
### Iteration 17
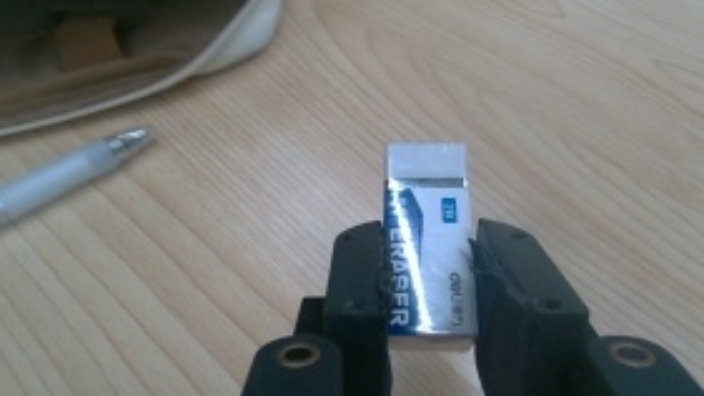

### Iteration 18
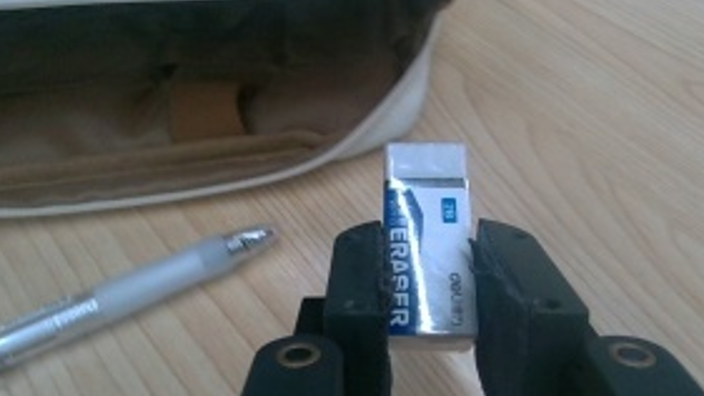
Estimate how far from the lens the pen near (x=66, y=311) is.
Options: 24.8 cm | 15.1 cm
15.1 cm
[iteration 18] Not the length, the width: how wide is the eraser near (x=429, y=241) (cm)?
1.3 cm.
